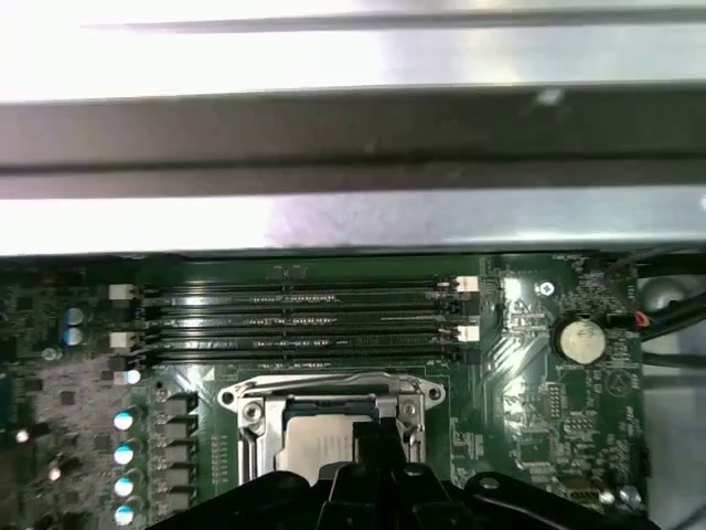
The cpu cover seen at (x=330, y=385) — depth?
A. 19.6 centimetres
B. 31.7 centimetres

A

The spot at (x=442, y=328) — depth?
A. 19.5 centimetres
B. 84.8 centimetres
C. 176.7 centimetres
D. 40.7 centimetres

A

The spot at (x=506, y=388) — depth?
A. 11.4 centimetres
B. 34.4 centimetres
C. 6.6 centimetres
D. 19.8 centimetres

D

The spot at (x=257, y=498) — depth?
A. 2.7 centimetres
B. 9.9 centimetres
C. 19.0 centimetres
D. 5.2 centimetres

B

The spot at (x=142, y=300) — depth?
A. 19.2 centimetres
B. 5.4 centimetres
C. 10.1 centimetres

A

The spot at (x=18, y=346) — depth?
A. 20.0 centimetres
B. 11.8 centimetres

A

